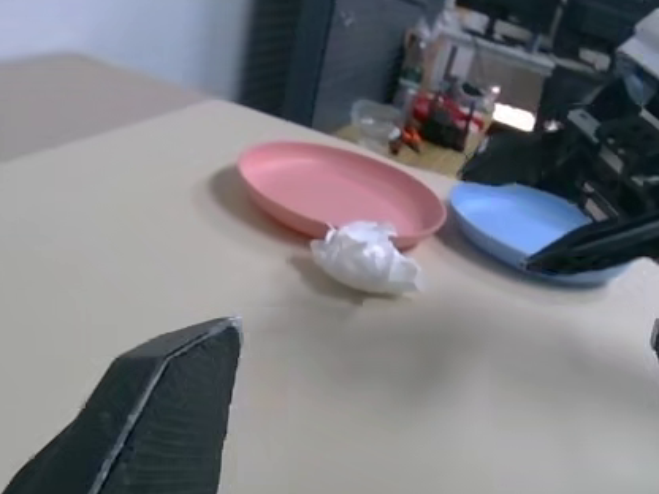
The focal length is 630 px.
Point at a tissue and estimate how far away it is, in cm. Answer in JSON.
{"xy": [355, 254], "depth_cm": 43.4}
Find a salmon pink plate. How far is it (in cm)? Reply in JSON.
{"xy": [314, 187], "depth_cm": 59.0}
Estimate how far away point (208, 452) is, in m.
0.09
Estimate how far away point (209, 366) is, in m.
0.09
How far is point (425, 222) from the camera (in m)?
0.57
